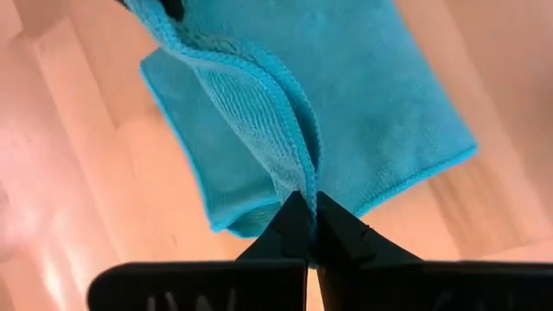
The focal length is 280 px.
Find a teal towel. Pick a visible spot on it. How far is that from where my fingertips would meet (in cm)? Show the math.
Where the fingertips would meet: at (304, 207), depth ~ 11.0 cm
Teal towel: at (342, 89), depth ~ 16.8 cm
Forward = object depth - fingertip depth = 16.8 - 11.0 = 5.8 cm
Right of the fingertips ~ 2.8 cm
Down from the fingertips ~ -6.1 cm
Straight-line distance = sqrt(forward**2 + right**2 + down**2) = sqrt(5.8**2 + 2.8**2 + (-6.1)**2) = 8.9 cm
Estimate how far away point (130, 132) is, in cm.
20.9
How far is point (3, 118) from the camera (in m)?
0.24
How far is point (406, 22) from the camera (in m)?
0.16
